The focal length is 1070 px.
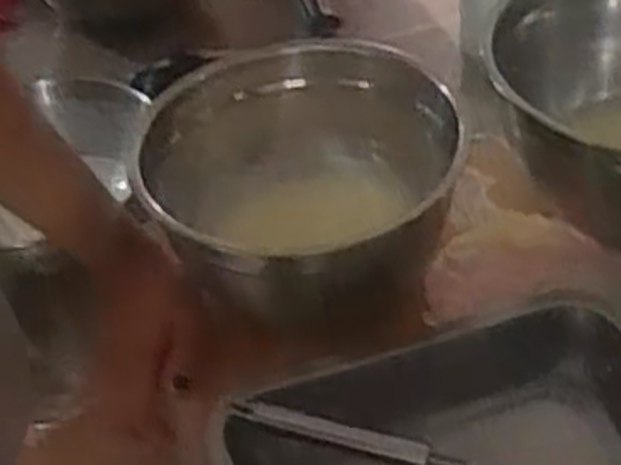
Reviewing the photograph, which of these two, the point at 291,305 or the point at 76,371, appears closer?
the point at 291,305

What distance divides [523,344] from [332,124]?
0.22m

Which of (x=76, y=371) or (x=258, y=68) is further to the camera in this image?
(x=76, y=371)

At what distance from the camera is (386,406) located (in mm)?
651

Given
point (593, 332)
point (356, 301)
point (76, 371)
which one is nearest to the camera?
point (593, 332)

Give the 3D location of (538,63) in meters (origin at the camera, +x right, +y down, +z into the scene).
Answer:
(0.168, -0.124, 0.792)

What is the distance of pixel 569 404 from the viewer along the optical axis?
0.66 m

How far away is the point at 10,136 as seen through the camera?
27.94 inches

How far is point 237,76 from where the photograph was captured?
77.7cm

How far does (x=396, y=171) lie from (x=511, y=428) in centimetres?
20.7

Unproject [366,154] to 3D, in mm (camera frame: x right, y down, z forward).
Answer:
(40, -55, 766)

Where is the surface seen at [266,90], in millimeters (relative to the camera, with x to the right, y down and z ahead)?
(-31, -101, 778)

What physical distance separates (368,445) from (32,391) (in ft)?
1.49

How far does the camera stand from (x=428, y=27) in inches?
50.75

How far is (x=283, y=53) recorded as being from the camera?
76.2 centimetres

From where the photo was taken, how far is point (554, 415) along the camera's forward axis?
2.157ft

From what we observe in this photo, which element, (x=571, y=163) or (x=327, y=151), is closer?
(x=571, y=163)

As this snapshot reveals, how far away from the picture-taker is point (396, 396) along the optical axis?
65.0 cm

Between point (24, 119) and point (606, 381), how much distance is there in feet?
1.33

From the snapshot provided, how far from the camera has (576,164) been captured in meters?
0.69

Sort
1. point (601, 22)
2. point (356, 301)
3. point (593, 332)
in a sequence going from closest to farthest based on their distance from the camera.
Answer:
point (593, 332) < point (356, 301) < point (601, 22)

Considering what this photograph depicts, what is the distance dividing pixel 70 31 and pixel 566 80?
715mm

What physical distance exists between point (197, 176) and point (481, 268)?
22.3 cm
